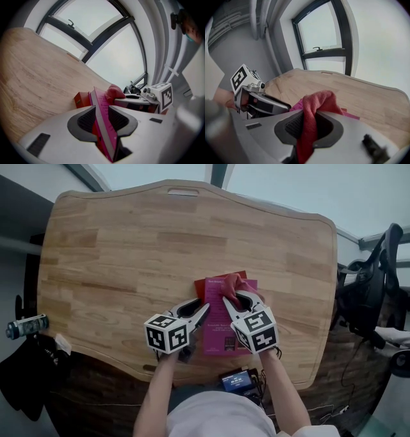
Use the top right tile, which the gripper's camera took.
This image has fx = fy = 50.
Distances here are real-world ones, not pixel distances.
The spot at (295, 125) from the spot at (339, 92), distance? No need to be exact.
The distance is about 9in.

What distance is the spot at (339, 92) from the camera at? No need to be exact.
About 9in.

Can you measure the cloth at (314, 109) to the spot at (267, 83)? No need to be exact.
About 33in, straight-line.

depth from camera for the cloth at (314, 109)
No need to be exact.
Looks like 3in.

